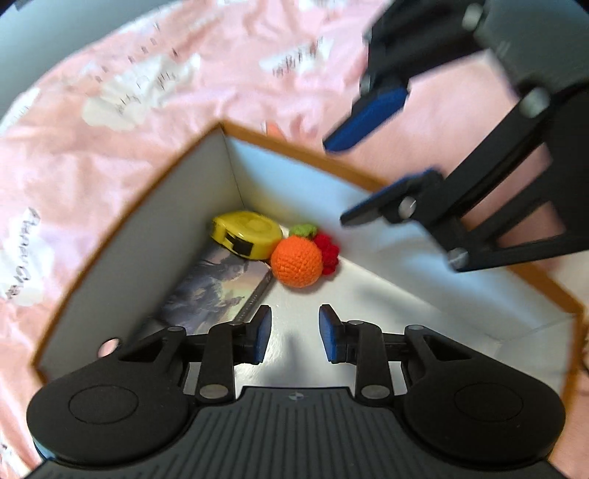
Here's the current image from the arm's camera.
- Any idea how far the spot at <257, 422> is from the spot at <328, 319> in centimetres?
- 7.0 cm.
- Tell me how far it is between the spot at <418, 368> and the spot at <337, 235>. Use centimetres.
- 14.3 cm.
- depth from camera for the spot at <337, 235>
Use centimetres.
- 20.7 cm.
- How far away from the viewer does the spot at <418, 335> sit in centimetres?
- 8.6 cm.
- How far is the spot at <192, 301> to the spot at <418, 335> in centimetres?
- 17.8 cm.
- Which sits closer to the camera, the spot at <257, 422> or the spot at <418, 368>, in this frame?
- The spot at <257, 422>.
